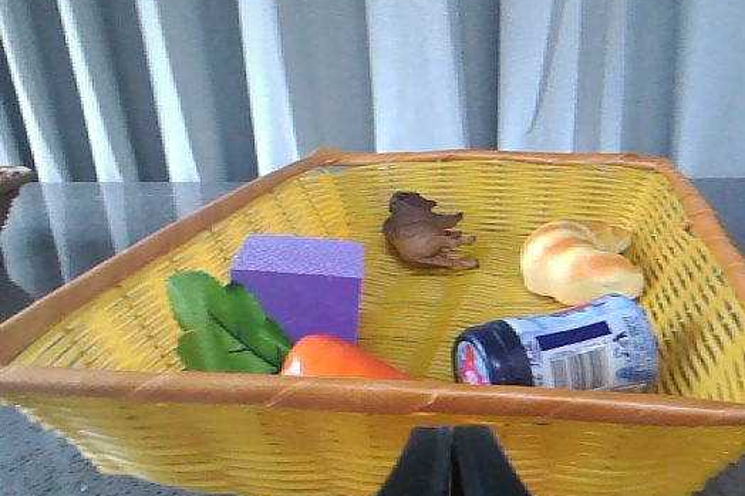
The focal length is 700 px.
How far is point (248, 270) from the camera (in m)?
0.32
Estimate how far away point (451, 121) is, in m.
0.72
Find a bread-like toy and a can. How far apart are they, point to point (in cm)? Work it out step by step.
Bread-like toy: pixel (573, 265), depth: about 41.3 cm
Can: pixel (599, 344), depth: about 29.0 cm
Offset across the image: about 4.2 cm
Depth offset = 41.3 - 29.0 = 12.3 cm
Distance = sqrt(offset across the image^2 + depth offset^2) = sqrt(4.2^2 + 12.3^2) = 13.0 cm
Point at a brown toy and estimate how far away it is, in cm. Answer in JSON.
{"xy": [418, 233], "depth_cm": 49.1}
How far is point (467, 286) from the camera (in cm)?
47.0
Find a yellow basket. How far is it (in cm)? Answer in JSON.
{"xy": [260, 435], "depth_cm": 23.2}
